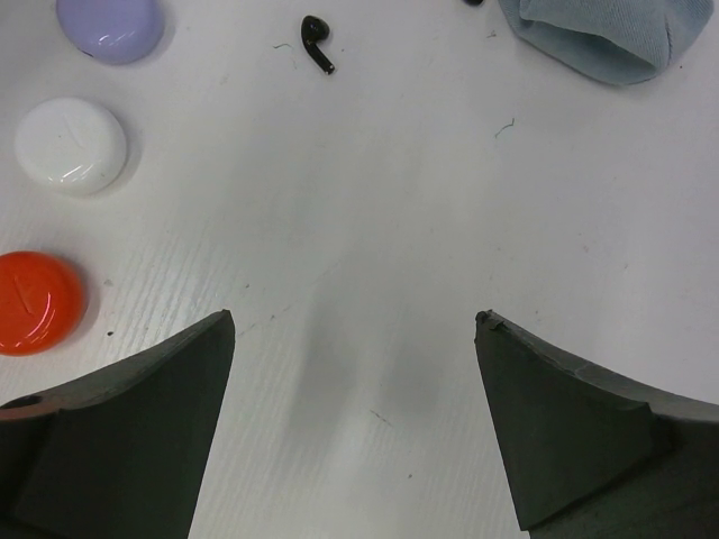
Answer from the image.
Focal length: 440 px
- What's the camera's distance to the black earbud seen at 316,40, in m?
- Estimated at 0.244 m.
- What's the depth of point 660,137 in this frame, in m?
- Its depth is about 0.263 m.
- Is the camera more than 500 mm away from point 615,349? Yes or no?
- no
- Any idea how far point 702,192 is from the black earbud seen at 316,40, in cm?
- My estimate is 24.6 cm.
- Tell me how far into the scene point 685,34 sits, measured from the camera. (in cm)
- Around 23.8 cm.
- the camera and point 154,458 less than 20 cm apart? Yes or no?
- yes
